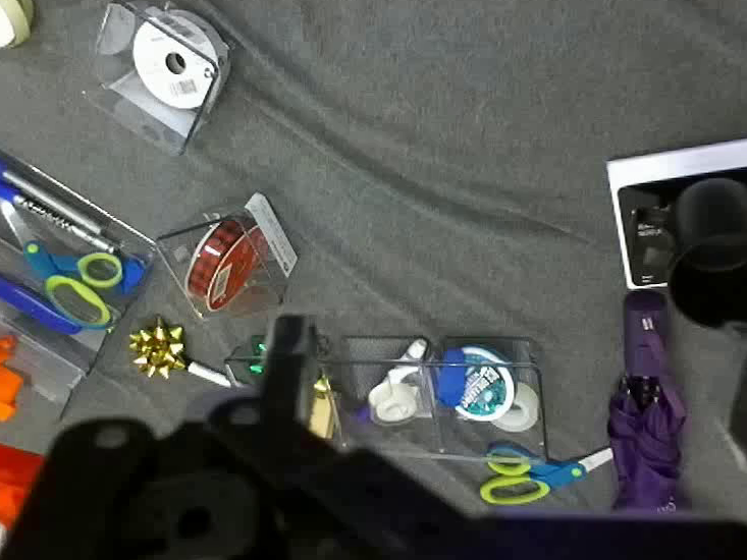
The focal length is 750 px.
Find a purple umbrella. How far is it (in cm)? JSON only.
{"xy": [647, 407], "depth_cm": 72.2}
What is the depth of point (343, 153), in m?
0.701
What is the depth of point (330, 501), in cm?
8.8
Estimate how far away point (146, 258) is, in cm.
82.0
